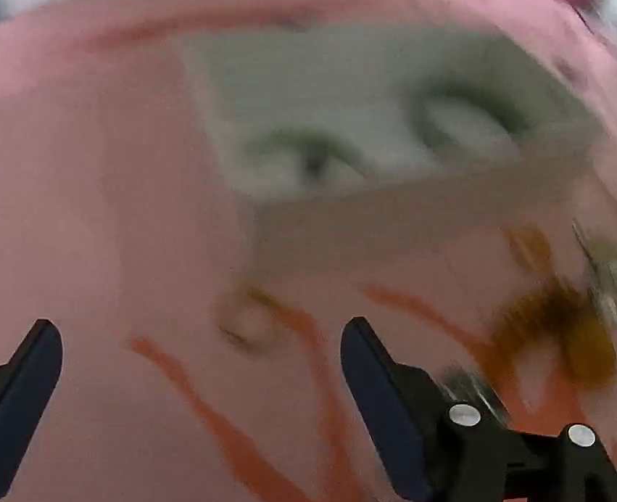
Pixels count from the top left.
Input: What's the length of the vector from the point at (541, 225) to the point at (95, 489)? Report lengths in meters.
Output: 0.214 m.
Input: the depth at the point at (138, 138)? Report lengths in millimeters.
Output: 196 mm.
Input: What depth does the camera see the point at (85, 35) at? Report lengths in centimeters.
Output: 21.0 cm.
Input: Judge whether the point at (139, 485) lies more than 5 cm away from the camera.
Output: Yes.
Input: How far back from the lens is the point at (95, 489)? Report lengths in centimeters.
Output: 11.0 cm.
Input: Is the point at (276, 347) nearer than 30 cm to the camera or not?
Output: Yes.
